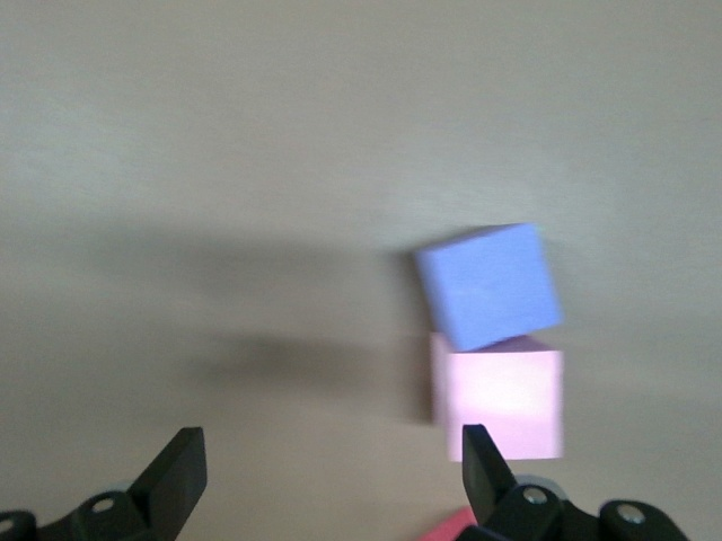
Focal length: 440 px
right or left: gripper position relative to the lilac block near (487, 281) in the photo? Left.
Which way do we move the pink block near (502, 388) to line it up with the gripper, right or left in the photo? Left.
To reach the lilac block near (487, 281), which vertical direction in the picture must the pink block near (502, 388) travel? Up.
